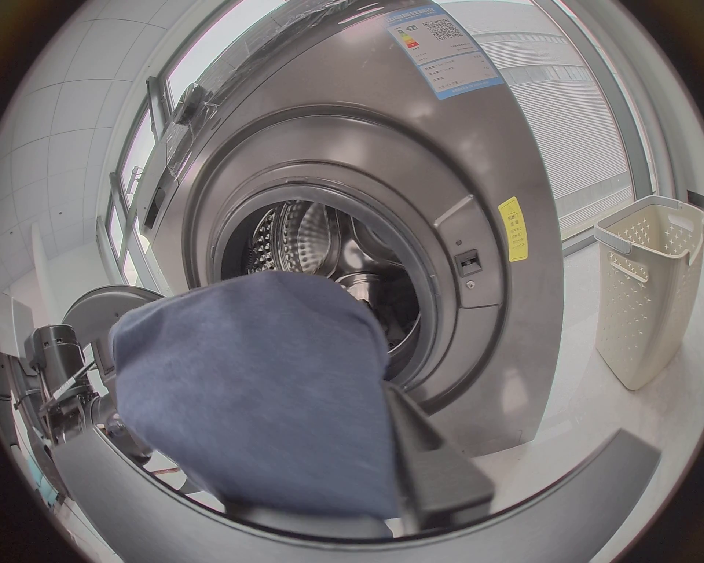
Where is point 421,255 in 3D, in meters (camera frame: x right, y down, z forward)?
(0.061, -0.023, 0.165)

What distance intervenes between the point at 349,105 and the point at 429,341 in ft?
0.796

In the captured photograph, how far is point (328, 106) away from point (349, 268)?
385mm

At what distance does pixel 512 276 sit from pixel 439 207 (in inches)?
3.68

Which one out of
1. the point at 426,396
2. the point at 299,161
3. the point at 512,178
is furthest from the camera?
the point at 426,396

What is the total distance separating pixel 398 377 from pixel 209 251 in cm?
32.3

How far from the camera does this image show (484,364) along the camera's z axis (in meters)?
0.187

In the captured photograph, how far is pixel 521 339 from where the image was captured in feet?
0.529

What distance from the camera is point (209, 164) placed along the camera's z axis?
177 mm

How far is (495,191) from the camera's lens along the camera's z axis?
124mm

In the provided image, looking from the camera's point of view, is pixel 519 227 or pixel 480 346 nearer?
pixel 519 227

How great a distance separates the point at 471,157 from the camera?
12.0 cm

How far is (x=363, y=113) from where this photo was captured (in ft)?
0.418

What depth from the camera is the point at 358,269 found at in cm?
49.0

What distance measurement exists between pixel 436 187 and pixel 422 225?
3.4 centimetres

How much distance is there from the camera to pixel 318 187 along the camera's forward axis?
0.165 meters

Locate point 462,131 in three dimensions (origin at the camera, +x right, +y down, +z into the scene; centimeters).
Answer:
(8.6, -11.9, 11.3)

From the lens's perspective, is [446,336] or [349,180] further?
[446,336]

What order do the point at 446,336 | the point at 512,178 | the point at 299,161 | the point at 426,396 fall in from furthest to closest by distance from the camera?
the point at 426,396 > the point at 446,336 > the point at 299,161 > the point at 512,178

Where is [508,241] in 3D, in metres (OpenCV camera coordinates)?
(0.133, -0.034, 0.134)

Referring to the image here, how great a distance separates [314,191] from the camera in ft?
0.544

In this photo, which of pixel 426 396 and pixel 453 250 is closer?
pixel 453 250

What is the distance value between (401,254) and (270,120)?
18.6 centimetres
